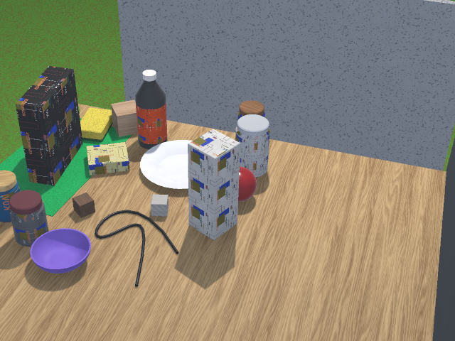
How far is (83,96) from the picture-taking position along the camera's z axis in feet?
10.290

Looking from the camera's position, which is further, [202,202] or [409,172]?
[409,172]

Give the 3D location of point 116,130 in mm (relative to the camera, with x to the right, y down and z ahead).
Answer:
(-266, -97, 1697)

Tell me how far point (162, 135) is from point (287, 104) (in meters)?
0.496

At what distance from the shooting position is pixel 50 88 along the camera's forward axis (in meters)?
1.474

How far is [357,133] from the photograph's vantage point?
1.994 metres

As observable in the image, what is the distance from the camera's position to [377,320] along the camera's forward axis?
125.0cm

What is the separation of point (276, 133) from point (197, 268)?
81.4cm

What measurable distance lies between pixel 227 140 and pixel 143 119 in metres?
0.339

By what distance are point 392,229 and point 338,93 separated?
59.4cm

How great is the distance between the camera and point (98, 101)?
122.26 inches

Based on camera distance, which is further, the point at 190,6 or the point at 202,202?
the point at 190,6

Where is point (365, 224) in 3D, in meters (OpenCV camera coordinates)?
(0.285, 0.113, 1.456)

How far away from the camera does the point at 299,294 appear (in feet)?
4.253

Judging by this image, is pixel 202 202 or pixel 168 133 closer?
pixel 202 202

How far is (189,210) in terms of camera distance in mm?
1419

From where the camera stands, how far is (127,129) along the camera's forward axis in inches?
66.45

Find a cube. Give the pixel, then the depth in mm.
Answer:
[124, 118], 1666 mm

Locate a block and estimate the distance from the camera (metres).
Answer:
[83,204], 1.438 metres
